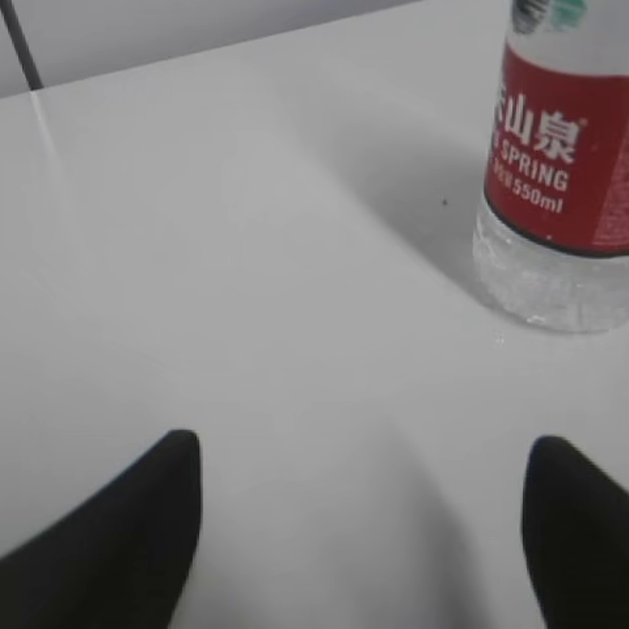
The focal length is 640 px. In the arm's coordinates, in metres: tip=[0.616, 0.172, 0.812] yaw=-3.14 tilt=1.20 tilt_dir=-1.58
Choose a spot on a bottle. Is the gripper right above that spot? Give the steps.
Bottle: pixel (599, 171)
Going straight down, the gripper lands at: (365, 546)
Gap right in the picture ≈ 0.049 m
Gap up in the picture ≈ 0.058 m
Picture right, in the arm's axes = (cos(yaw), sin(yaw)) = (cos(-3.14), sin(-3.14)) = (-1.000, -0.002)
Picture up, in the arm's axes = (-sin(yaw), cos(yaw)) = (0.002, -1.000)
Move = gap right × picture right + gap up × picture up = 0.049 × (-1.000, -0.002) + 0.058 × (0.002, -1.000) = (-0.049, -0.058) m
Goal = tip + move = (0.616, 0.172) + (-0.049, -0.058) = (0.567, 0.114) m
Length of the move = √((-0.049)² + (-0.058)²) = 0.076 m
Lined up (within 0.02 m)? 0.076 ≥ 0.02, so no
